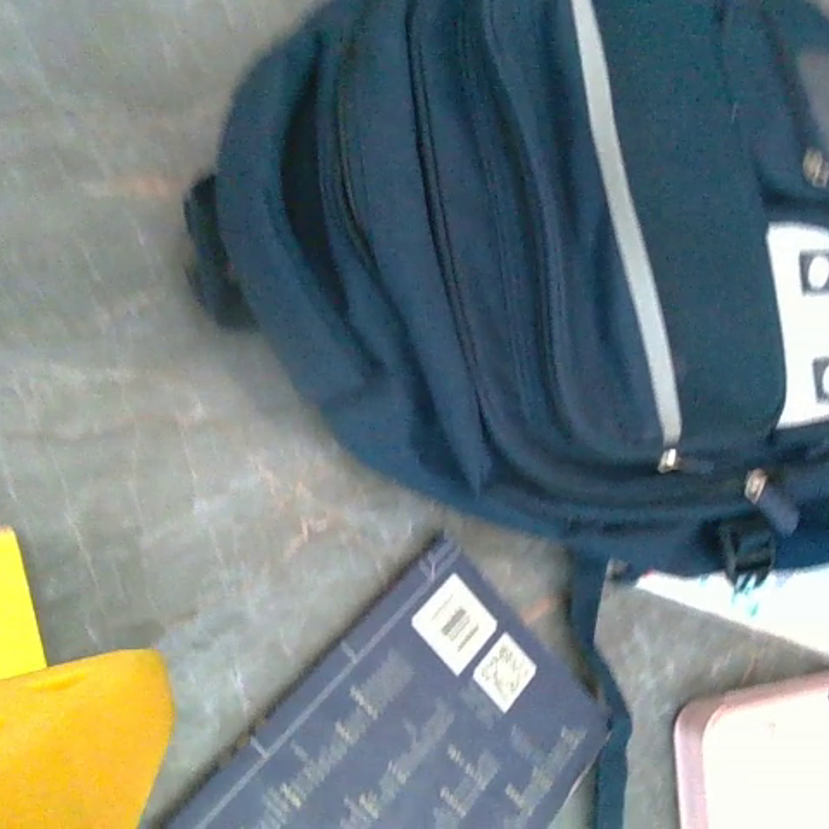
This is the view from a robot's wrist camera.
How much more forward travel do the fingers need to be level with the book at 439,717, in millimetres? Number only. 146
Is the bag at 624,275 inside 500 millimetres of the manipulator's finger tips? yes
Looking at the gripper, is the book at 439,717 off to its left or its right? left
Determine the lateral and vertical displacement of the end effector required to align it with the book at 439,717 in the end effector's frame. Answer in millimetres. 27 to the left; 184 down
